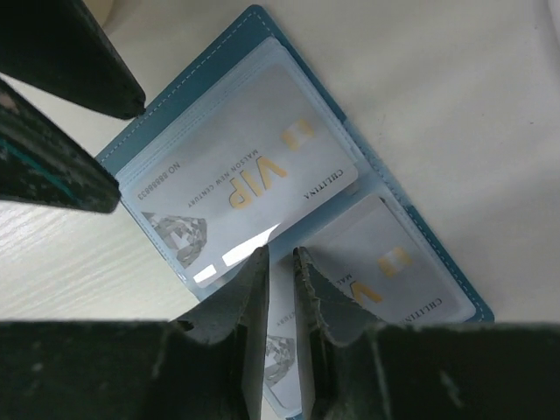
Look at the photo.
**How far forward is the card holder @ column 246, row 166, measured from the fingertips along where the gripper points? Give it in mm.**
30

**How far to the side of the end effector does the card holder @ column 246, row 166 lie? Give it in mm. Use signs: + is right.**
-14

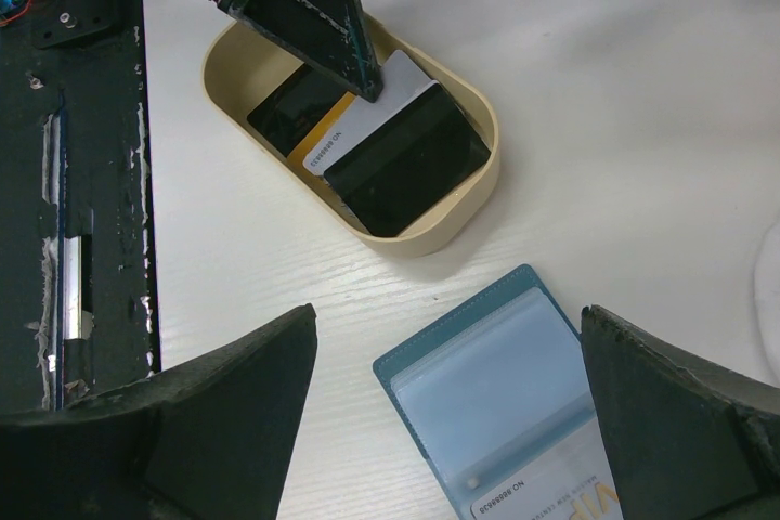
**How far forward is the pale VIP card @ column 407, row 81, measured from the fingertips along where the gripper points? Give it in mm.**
174

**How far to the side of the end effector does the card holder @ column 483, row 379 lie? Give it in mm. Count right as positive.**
18

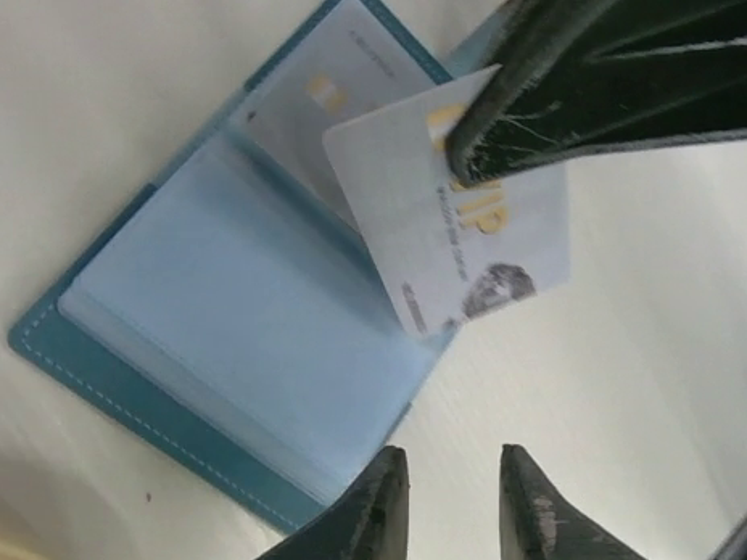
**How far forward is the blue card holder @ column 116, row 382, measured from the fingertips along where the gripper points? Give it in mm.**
37

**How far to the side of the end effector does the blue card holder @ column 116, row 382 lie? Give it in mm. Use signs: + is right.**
-90

